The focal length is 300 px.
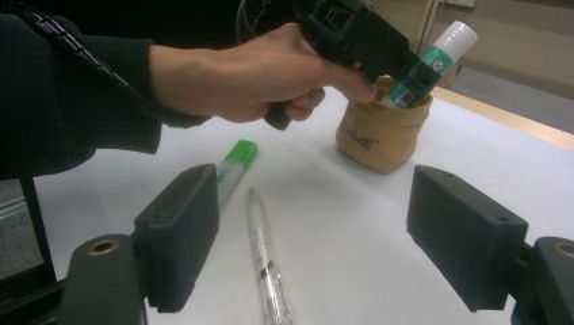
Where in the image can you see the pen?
(266, 255)

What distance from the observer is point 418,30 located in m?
1.563

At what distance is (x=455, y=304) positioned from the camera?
0.201 m

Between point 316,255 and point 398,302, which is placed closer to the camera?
point 398,302

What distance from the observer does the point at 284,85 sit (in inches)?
8.13

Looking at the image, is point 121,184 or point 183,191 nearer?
point 183,191

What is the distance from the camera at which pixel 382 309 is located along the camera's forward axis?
197 mm

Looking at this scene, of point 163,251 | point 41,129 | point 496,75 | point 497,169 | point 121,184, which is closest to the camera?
point 163,251

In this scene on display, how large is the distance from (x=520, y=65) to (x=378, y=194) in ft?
5.026

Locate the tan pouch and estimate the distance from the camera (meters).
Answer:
(383, 138), 0.283 meters

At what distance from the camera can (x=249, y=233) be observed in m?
0.244

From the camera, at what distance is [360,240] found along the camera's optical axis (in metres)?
0.242

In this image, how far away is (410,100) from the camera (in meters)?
0.259

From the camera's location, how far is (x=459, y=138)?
367 millimetres

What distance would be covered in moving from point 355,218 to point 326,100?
0.226 metres

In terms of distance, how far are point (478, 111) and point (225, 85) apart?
0.440m

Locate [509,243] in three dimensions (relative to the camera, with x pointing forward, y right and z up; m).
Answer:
(0.066, 0.051, -0.018)

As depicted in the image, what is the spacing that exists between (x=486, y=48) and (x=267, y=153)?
1.550 metres

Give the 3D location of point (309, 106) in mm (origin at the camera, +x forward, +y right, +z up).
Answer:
(236, 18, 45)
